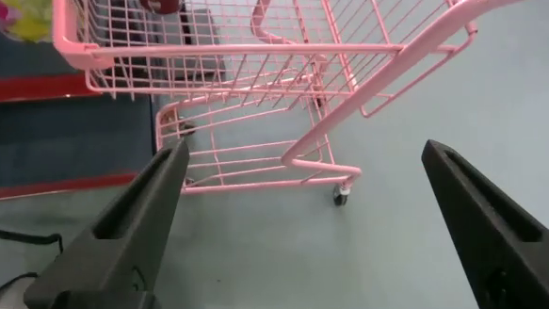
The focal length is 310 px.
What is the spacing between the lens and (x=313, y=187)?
1081 millimetres

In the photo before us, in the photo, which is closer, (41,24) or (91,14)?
(91,14)

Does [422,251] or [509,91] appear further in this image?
[509,91]

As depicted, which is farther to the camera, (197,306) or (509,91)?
(509,91)

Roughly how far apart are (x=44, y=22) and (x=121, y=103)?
0.429m

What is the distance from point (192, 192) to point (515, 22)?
1.789 m

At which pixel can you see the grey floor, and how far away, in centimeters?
[385,264], 103.2 centimeters

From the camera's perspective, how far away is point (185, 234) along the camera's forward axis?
0.953m

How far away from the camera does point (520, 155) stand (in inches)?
51.17

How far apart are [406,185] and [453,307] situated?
437 mm

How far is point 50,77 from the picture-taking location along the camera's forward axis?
20.89 inches

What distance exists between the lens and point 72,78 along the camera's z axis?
0.539 meters

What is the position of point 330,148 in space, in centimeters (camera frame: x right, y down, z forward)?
(20.1, -2.1, 111.1)

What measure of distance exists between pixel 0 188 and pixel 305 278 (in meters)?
0.886

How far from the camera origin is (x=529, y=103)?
140.5 centimetres

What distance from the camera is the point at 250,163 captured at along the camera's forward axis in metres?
1.048

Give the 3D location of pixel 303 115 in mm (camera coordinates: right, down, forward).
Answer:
(111, -146, 1166)

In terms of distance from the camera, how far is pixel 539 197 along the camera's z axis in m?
1.243
